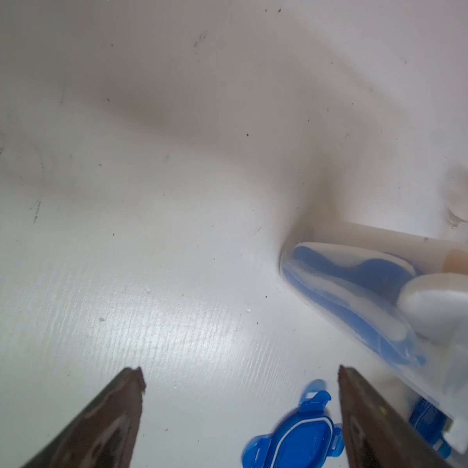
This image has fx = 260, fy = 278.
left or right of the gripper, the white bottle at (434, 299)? right
